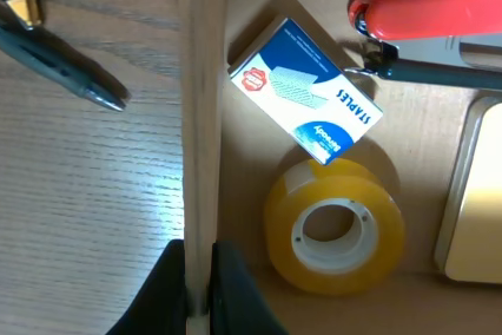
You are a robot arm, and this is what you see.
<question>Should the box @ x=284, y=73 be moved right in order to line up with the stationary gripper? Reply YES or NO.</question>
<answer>NO</answer>
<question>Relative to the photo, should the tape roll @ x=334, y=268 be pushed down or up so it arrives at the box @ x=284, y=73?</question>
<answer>Up</answer>
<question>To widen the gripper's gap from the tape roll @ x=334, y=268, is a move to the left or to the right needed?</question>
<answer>Left</answer>
